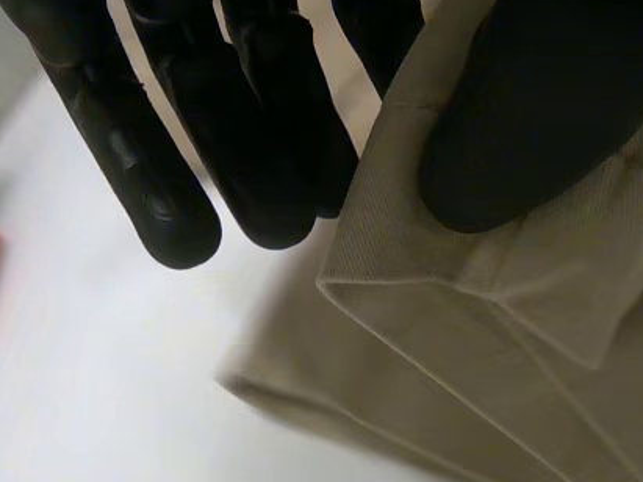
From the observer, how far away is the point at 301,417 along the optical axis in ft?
0.63

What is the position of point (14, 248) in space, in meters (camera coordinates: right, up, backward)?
(-0.206, -0.005, -0.416)

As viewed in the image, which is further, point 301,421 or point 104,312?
point 104,312

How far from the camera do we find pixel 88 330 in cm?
30.1

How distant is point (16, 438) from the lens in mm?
292

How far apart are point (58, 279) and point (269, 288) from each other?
0.573 ft

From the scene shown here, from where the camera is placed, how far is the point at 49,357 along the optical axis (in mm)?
311

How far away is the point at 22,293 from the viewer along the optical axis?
37.1 cm

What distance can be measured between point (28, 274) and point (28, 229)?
0.174 feet

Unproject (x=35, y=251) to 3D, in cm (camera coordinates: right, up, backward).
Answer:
(-18.1, -0.7, -39.3)

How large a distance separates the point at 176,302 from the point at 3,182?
32.7 cm

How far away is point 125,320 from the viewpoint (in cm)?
28.5

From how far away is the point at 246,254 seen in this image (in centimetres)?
25.4

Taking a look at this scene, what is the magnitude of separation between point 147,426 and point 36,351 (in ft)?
0.39

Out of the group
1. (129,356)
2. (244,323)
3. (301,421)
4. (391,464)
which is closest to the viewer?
(391,464)

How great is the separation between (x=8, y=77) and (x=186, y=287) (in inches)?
18.38

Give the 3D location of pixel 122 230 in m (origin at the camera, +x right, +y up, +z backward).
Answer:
(-0.106, 0.005, -0.331)

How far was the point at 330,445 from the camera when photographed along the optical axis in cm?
18.0

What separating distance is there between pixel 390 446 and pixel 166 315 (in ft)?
0.44

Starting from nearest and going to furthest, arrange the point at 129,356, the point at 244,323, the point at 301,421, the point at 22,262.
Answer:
the point at 301,421 < the point at 244,323 < the point at 129,356 < the point at 22,262

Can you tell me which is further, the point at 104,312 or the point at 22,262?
the point at 22,262

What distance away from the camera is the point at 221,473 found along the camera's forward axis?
0.20 m
